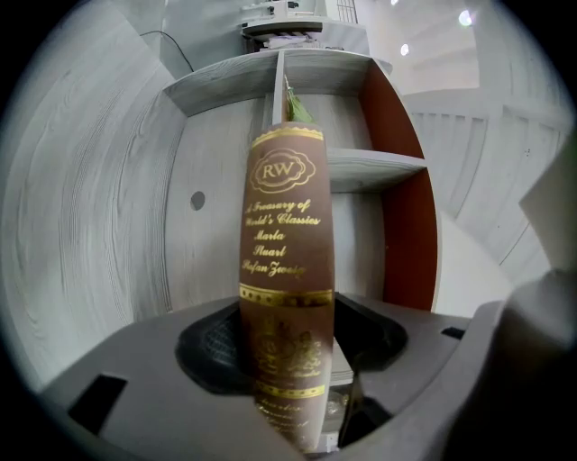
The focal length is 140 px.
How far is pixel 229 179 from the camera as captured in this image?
287mm

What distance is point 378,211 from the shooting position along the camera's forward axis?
0.860ft

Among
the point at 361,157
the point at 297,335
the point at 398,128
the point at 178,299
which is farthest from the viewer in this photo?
the point at 178,299

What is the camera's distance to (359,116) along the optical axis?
0.274 meters

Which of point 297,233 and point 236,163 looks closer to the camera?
point 297,233

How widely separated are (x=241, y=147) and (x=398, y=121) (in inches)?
13.24

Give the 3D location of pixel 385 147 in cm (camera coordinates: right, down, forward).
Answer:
(19.7, -17.0, 22.3)

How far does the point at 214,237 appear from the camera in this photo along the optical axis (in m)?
0.282

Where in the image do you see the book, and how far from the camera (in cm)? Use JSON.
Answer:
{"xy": [287, 208], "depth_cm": 6.4}

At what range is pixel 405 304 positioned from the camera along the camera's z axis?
7.02 inches

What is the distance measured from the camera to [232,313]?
0.204 feet

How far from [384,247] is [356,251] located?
6.7 cm

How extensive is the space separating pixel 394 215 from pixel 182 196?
0.490 meters

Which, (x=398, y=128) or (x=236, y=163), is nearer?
(x=398, y=128)

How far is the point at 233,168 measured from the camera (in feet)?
0.945

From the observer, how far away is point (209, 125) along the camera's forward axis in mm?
303

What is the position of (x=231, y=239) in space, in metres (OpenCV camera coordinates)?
(-0.127, 0.022, 0.278)
